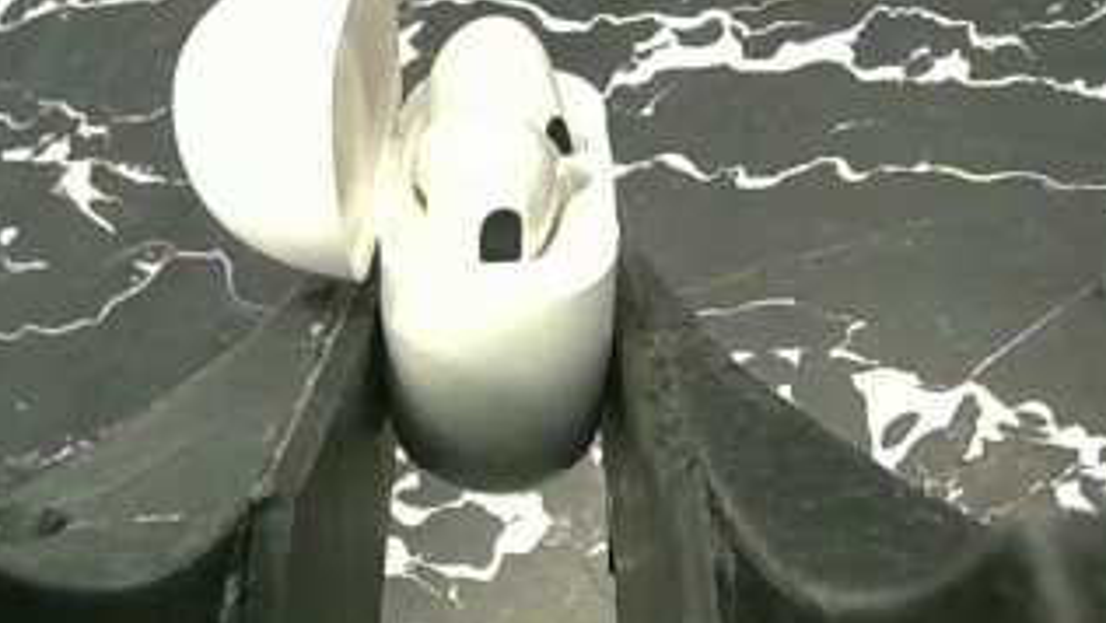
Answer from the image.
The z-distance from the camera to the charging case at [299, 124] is eleven centimetres.
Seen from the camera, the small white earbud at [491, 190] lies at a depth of eleven centimetres.
